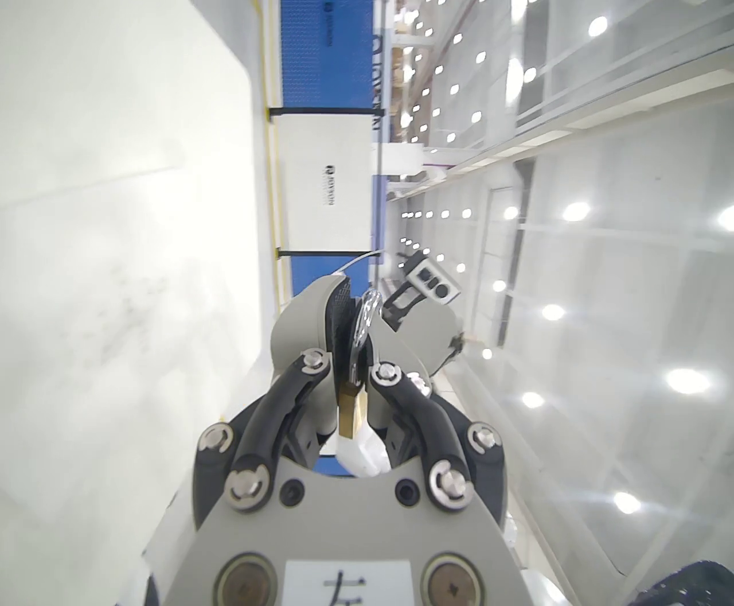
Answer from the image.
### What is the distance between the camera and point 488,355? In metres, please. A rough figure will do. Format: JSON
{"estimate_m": 5.9}

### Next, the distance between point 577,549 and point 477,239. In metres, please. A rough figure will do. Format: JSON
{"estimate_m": 5.9}

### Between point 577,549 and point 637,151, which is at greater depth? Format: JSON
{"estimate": "point 577,549"}

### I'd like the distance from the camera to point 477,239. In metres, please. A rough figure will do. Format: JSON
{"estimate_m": 6.0}

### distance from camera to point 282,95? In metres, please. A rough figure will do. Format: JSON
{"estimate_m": 2.5}

